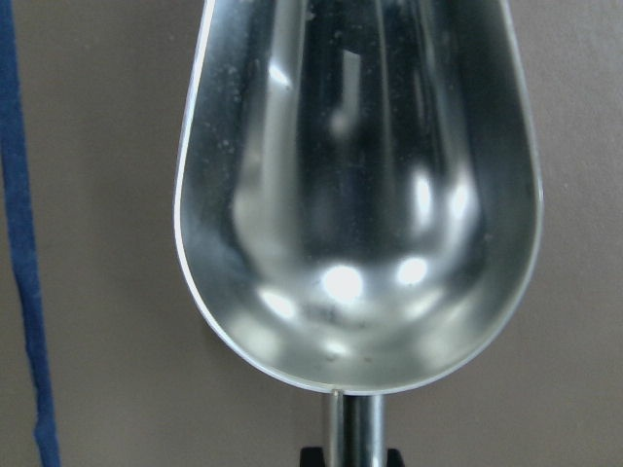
Operator: For this image, determine the depth of the spot at pixel (249, 150).
Robot: The depth is 15.3 centimeters.
Operator: For this image, determine the depth of the spot at pixel (422, 415).
Robot: The depth is 18.1 centimeters.
Operator: For this image, determine the depth of the spot at pixel (230, 119).
Robot: The depth is 15.2 centimeters.
Operator: For this image, determine the depth of the spot at pixel (49, 377).
Robot: The depth is 17.6 centimeters.
Operator: For this image, determine the depth of the spot at pixel (399, 120).
Robot: The depth is 15.5 centimeters.
Operator: For this image, determine the depth of the spot at pixel (251, 285).
Robot: The depth is 14.8 centimeters.
